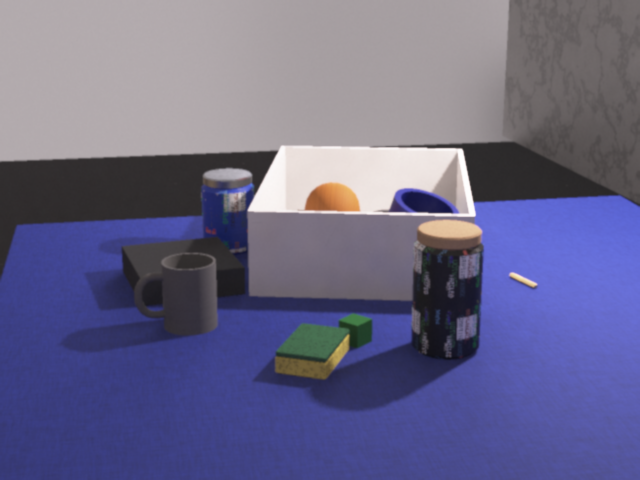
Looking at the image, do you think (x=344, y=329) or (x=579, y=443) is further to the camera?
(x=344, y=329)

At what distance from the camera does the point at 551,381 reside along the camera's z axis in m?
1.223

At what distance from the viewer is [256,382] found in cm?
122.1

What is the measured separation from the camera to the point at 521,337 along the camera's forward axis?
4.416ft

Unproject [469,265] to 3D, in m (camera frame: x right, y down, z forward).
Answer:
(0.170, 0.029, 1.245)

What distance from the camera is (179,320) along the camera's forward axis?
53.04 inches

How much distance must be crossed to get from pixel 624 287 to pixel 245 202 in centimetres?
56.1

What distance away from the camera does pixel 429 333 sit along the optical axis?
1.272 meters

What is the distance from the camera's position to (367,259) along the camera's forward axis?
1457mm

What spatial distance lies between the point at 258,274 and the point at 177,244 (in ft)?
0.537

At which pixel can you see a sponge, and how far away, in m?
(312, 351), 1.236 m

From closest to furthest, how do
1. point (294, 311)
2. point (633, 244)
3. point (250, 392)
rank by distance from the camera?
point (250, 392) < point (294, 311) < point (633, 244)

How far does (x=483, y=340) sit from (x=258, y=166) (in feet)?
14.953

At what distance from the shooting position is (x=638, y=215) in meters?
1.865

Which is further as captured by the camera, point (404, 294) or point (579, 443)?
point (404, 294)

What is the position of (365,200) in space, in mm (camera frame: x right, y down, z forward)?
(77, -67, 1841)

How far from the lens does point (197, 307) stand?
52.89 inches

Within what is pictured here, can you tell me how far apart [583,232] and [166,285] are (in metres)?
0.751
